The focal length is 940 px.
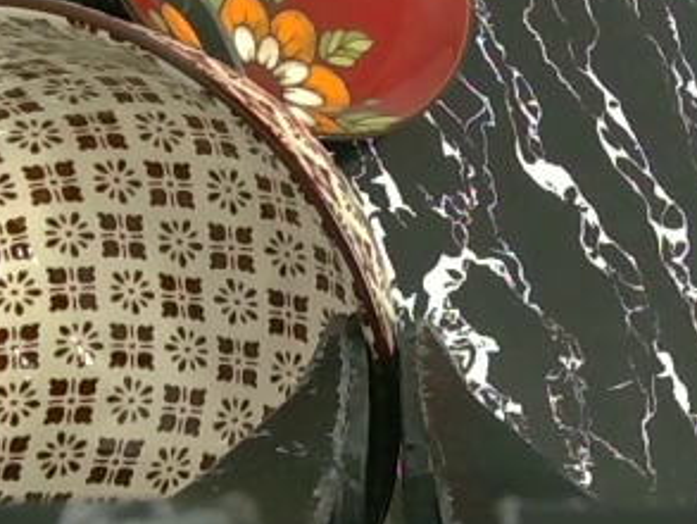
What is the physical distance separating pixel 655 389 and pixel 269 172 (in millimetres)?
289

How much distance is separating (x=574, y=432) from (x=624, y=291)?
73 millimetres

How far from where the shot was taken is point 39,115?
168 millimetres

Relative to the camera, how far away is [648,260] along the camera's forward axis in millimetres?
425

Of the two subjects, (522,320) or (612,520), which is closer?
(612,520)

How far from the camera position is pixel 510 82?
40.7cm

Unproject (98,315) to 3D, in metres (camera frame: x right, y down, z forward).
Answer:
(-0.049, 0.010, 0.186)

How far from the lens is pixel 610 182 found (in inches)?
16.71

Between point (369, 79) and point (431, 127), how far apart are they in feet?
0.12

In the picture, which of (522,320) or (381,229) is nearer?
(381,229)

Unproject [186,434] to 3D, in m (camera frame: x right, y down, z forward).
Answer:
(-0.032, 0.034, 0.187)

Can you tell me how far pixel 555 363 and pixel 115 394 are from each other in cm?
23.3

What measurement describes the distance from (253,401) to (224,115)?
0.06 m

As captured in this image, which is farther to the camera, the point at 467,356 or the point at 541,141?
the point at 541,141

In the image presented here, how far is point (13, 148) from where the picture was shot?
0.563ft

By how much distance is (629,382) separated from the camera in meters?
0.40

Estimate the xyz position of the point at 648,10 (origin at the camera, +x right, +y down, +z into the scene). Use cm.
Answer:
(15.7, -13.1, 47.4)

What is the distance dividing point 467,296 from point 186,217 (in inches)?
7.97

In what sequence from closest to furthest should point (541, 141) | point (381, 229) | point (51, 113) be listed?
1. point (51, 113)
2. point (381, 229)
3. point (541, 141)

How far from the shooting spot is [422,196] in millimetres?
366

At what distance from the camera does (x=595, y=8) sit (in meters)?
0.45

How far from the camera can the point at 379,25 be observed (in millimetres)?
365

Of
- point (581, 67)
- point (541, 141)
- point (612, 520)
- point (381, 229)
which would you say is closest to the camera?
point (612, 520)
